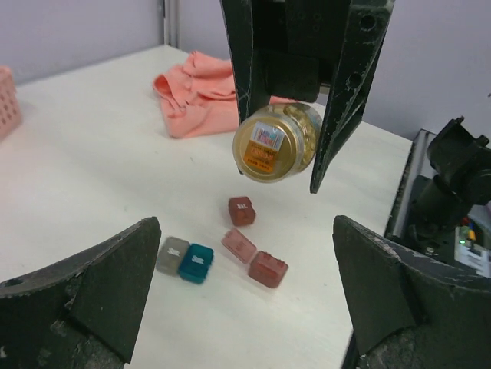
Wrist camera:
Q1. How far is the red box @ (268, 269) in front of your fingers, counting only the gripper's forward direction?
A1. approximately 0.056 m

Q2. Which side of the fingers is the jar @ (275, 141) on, and how far over?
A2. right 0.016 m

Q3. I need to line up with the red box @ (268, 269). How far sideways?
A3. right 0.023 m

Q4. Align with the grey box @ (174, 247): left or right?
A4. left

